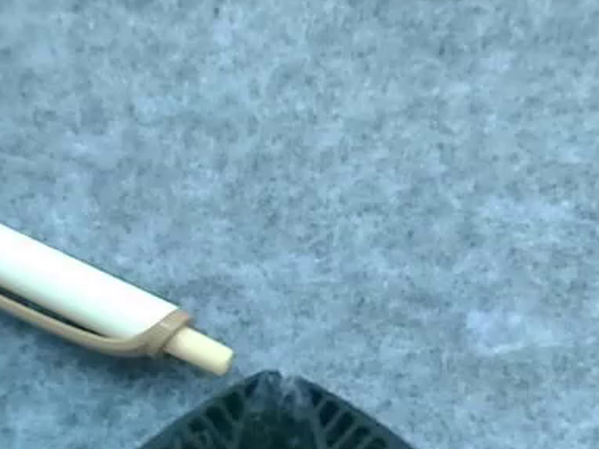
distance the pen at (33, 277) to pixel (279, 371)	4.9 centimetres
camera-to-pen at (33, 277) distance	13.3 centimetres
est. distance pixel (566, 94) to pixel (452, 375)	6.1 centimetres
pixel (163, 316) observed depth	12.9 centimetres
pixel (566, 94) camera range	14.1 centimetres
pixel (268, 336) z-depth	13.5 centimetres
